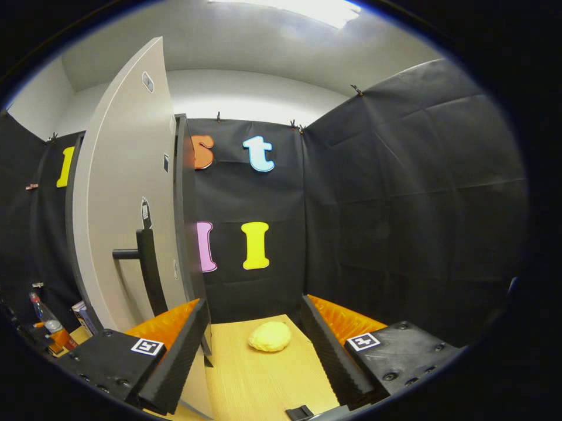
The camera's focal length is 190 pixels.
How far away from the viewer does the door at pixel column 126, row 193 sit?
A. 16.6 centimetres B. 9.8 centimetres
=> A
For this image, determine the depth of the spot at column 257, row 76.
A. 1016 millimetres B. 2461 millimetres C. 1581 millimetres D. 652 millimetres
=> C
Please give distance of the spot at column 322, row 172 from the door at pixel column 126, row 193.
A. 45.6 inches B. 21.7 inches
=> A
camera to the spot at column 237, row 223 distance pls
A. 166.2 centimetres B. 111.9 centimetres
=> B
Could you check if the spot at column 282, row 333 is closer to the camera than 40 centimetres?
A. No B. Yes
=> A
